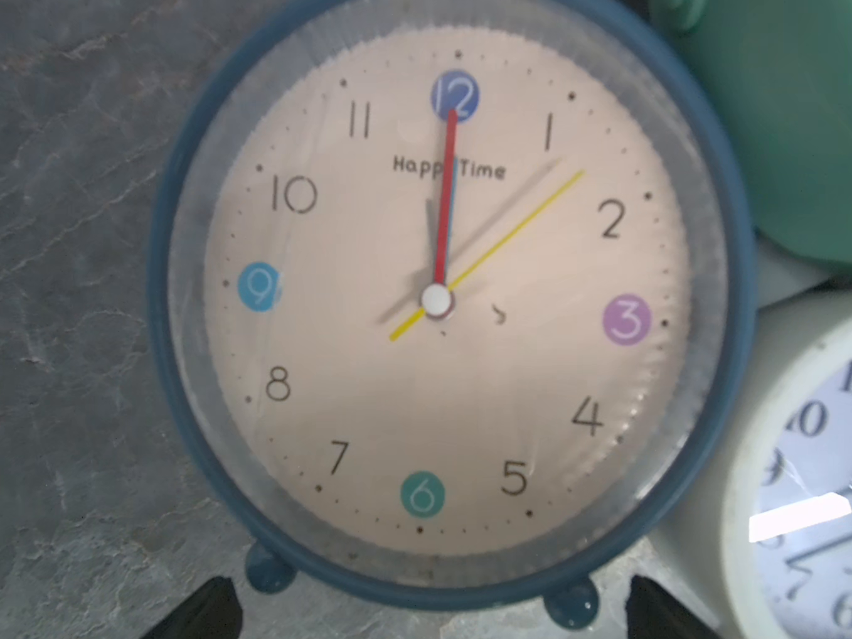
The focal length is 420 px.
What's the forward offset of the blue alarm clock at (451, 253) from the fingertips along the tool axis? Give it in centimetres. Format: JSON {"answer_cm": 3.1}
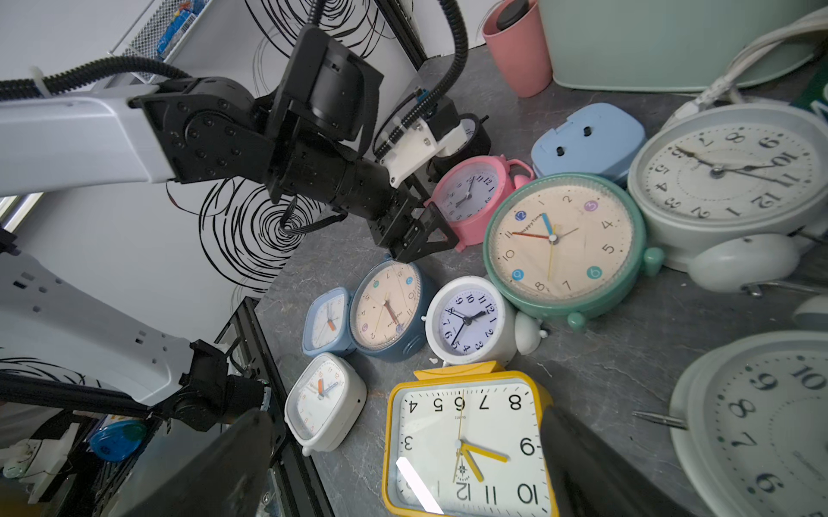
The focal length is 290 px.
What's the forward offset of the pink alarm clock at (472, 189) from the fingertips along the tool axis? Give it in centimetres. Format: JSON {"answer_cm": 29.2}
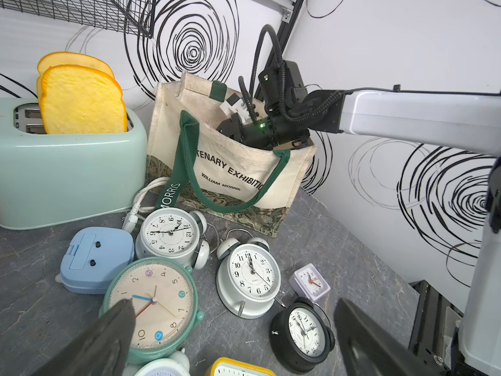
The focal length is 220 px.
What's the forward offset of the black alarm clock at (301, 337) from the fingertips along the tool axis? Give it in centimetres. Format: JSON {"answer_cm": 14.5}
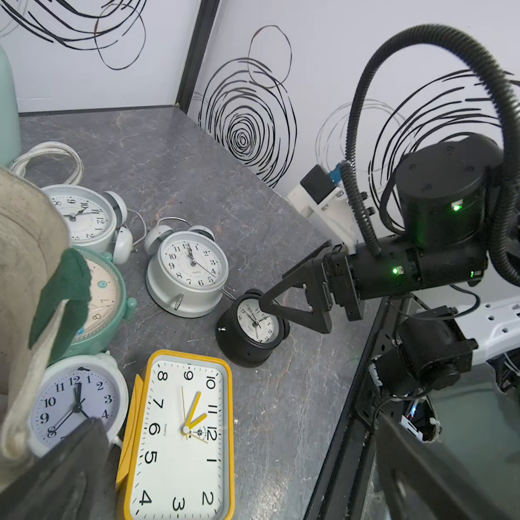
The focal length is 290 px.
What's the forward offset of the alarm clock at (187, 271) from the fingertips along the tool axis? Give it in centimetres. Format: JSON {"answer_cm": 29.1}
